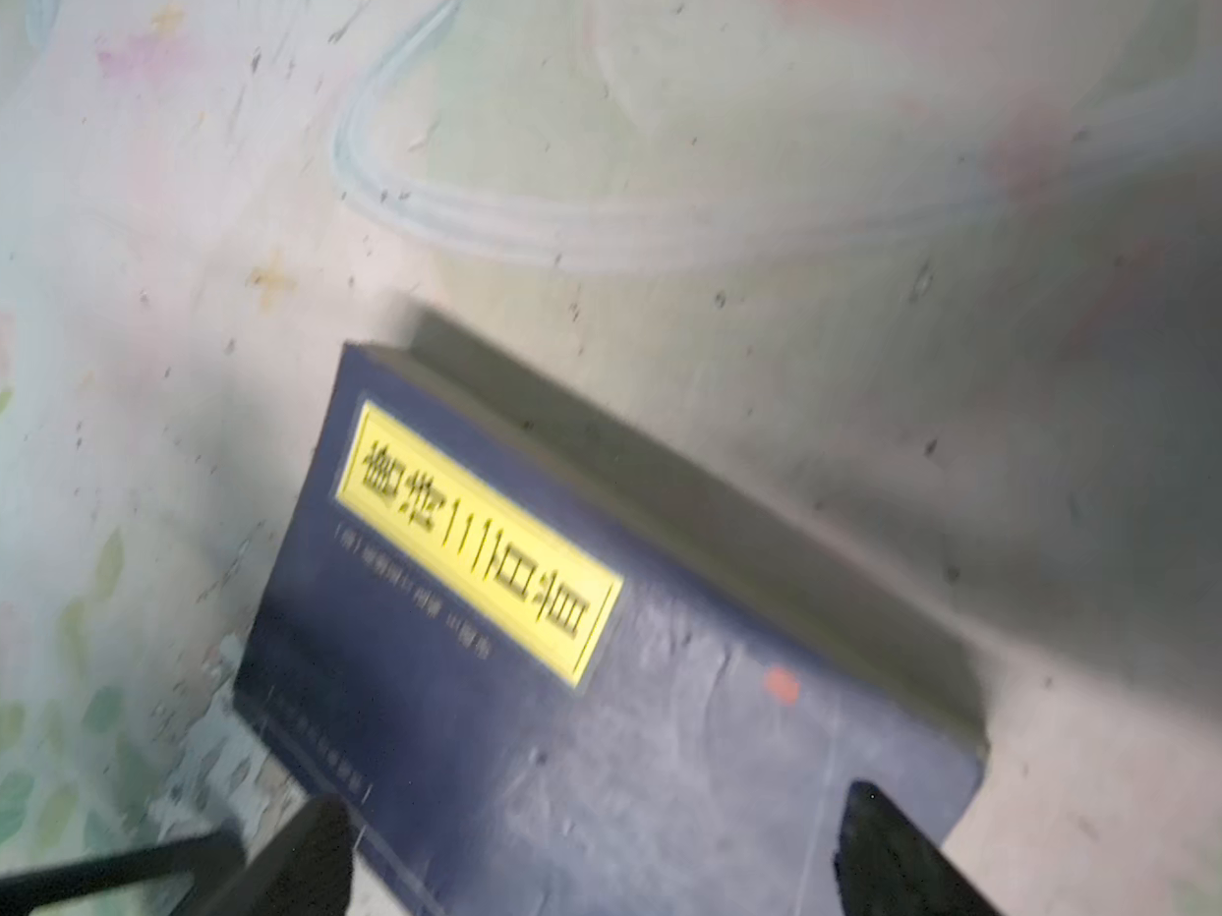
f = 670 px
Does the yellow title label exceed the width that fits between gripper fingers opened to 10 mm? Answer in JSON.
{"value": true}

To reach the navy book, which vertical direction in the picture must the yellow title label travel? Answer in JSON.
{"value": "down"}

